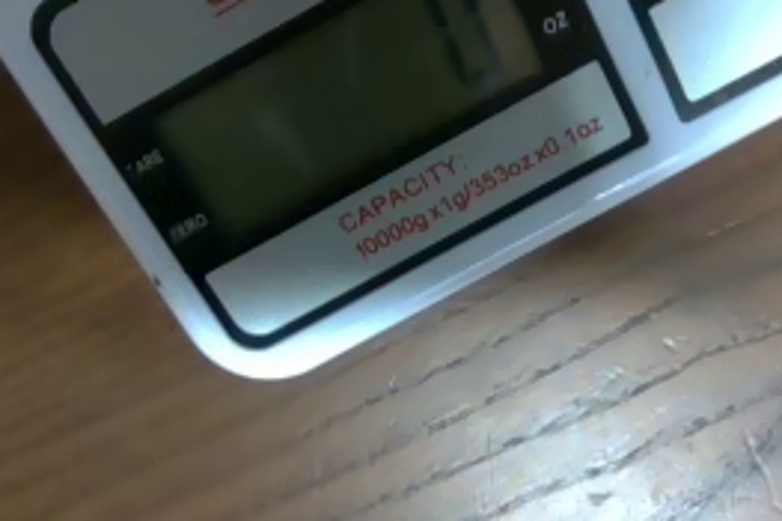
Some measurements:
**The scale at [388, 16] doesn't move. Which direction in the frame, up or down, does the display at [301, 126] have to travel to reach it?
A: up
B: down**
A

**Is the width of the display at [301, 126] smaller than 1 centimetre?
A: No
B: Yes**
A

